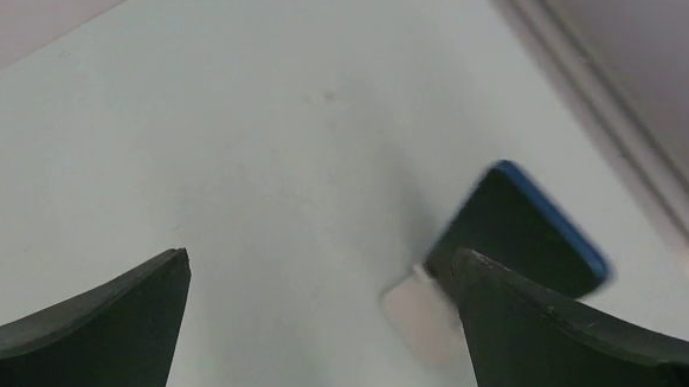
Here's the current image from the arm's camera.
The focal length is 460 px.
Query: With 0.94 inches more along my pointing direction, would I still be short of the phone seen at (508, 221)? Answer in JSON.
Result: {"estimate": true}
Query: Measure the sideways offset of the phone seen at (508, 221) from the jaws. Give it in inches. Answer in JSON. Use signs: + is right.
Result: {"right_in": 3.6}
